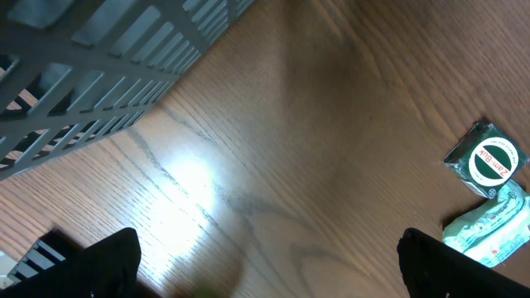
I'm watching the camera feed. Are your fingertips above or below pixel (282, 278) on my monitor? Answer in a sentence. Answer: The fingertips appear above pixel (282, 278) in the image.
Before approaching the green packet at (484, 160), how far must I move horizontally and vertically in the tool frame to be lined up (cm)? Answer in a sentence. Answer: The alignment correction needed for the green packet at (484, 160) in the end effector's frame is 24.4 centimetres to the right and 6.9 centimetres down.
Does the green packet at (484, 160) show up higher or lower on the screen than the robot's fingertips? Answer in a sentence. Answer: In the frame, the green packet at (484, 160) appears higher than the robot's fingertips.
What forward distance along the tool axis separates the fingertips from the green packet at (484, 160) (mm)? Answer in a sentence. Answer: Projected onto the approach axis, the distance from the fingertips to the green packet at (484, 160) comes to 192 millimetres.
